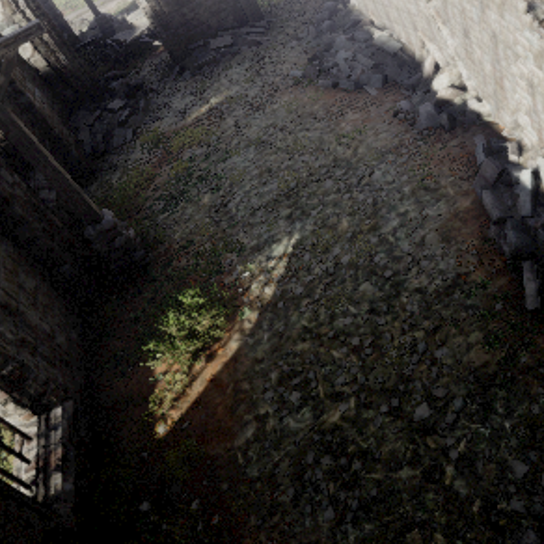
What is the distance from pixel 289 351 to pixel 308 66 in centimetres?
898

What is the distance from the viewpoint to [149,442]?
8.89 meters

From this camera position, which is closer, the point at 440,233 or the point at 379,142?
the point at 440,233

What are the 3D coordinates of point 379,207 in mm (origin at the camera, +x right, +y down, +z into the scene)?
(1880, -1120, 10039)

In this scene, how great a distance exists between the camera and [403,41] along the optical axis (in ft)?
45.9

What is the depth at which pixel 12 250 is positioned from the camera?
34.7 ft

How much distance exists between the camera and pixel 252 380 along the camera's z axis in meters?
8.79

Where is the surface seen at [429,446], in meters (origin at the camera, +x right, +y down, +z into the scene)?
(1.81, 1.94, 6.77)

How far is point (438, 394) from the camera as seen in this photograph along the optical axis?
709cm

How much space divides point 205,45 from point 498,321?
50.6 feet

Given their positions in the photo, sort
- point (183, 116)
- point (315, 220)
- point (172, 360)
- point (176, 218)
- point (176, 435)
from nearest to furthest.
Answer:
point (176, 435) < point (172, 360) < point (315, 220) < point (176, 218) < point (183, 116)

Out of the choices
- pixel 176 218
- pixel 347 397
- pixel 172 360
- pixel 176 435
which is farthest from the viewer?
pixel 176 218

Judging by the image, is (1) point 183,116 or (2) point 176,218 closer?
(2) point 176,218

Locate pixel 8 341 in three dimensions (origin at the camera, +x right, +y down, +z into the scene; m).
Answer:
(-3.47, 0.88, 8.79)

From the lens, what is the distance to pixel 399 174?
10.4 m

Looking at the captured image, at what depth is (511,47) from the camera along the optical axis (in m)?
8.19

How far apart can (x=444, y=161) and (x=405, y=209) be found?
1.28 m

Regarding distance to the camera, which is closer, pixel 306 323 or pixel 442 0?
pixel 306 323

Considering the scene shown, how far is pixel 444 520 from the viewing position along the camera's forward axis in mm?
6172

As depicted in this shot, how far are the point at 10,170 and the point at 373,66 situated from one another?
321 inches

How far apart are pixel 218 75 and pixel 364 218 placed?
10.1 metres

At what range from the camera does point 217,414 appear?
8.69 meters

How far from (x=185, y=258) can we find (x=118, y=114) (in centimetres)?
864
